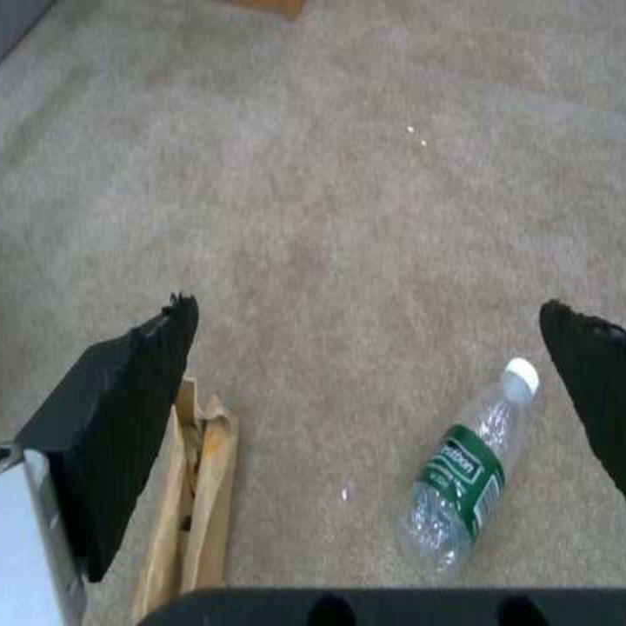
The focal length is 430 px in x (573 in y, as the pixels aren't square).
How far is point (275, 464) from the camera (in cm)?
41.3
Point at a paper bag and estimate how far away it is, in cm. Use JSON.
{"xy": [194, 496], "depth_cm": 37.5}
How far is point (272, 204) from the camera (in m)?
0.562
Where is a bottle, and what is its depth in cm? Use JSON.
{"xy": [467, 475], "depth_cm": 34.6}
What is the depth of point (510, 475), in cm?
40.4
